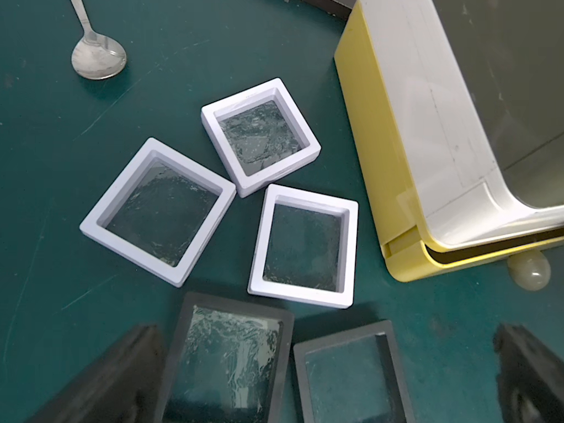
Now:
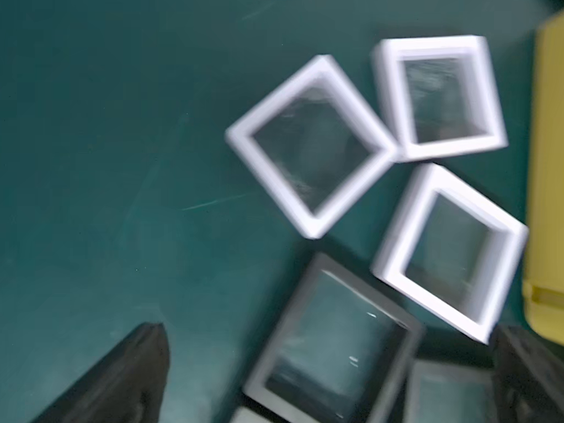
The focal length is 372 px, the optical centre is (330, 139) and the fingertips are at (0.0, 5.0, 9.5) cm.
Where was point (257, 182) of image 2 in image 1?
[121, 260]
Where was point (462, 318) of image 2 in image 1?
[327, 294]
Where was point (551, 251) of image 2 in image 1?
[386, 212]
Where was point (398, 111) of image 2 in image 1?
[227, 157]
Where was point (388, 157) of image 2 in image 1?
[229, 195]
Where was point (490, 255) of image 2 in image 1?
[341, 236]
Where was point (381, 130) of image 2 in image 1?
[217, 177]
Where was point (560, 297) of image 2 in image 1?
[398, 241]
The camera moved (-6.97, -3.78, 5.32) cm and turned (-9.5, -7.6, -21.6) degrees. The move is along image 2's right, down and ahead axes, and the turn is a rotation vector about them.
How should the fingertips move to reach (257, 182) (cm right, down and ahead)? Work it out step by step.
Same point in image 1: (121, 260)
Lens distortion: small
With the camera's turn undone = (121, 260) rotated by (9.5, 7.6, 21.6) degrees = (169, 122)
Parallax in x = 169 - 257 = -88 px
Pixels from centre = 169 - 330 = -161 px
Depth = (focal length × move right - pixels from centre × move ahead) / parallax = (372 × (-6.97) - (-161) × 5.32) / (-88) = (-2592.84 - (-856.52)) / (-88) = -1736.32 / (-88) = 19.7 cm
Right of the camera ≈ -3.8 cm
Down from the camera ≈ 2.1 cm
Offset = (right, down, depth) - fingertips = (-3.8, 2.1, 19.7) - (0.0, 5.0, 9.5) = (-3.8, -2.9, 10.2) cm
Between the fingers? no
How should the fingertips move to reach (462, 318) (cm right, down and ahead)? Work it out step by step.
Same point in image 1: (327, 294)
Lens distortion: small
With the camera's turn undone = (327, 294) rotated by (9.5, 7.6, 21.6) degrees = (331, 225)
Parallax in x = 331 - 462 = -131 px
Pixels from centre = 331 - 330 = 1 px
Depth = (focal length × move right - pixels from centre × move ahead) / parallax = (372 × (-6.97) - 1 × 5.32) / (-131) = (-2592.84 - 5.32) / (-131) = -2598.16 / (-131) = 19.8 cm
Right of the camera ≈ 7.1 cm
Down from the camera ≈ 8.9 cm
Offset = (right, down, depth) - fingertips = (7.1, 8.9, 19.8) - (0.0, 5.0, 9.5) = (7.1, 3.9, 10.3) cm
Between the fingers? no
